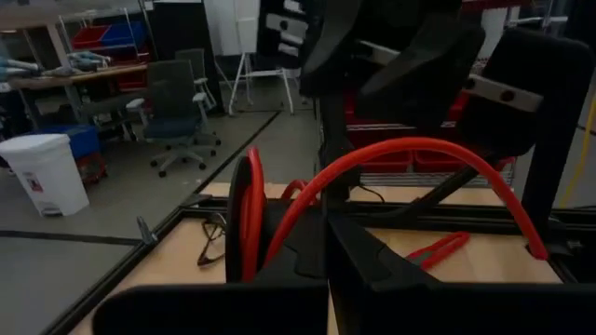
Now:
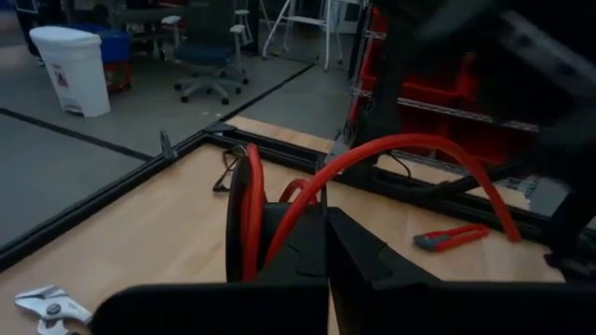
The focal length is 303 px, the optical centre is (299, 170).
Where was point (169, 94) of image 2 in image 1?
[147, 172]
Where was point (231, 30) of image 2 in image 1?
[194, 99]
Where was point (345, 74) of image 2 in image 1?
[312, 113]
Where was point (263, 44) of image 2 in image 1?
[227, 103]
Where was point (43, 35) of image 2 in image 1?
[11, 147]
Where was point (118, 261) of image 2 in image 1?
out of view
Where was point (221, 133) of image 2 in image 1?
[197, 205]
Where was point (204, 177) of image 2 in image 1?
[187, 254]
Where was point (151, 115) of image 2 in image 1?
[131, 198]
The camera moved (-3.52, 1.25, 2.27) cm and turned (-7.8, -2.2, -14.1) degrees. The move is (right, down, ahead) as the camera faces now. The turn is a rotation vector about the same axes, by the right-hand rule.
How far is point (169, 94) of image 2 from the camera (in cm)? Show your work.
Match in image 1: (147, 172)
Lens distortion: small
Without the rotation = (147, 172) rotated by (7.8, 2.2, 14.1) degrees = (168, 95)
Disparity in x = 168 − 169 = -1 px, too small to triangulate
Depth ≈ 307.0 cm
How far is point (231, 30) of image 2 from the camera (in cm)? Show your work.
Match in image 1: (194, 99)
Lens distortion: small
Without the rotation = (194, 99) rotated by (7.8, 2.2, 14.1) degrees = (228, 32)
Disparity in x = 228 − 231 = -3 px, too small to triangulate
Depth ≈ 285.5 cm
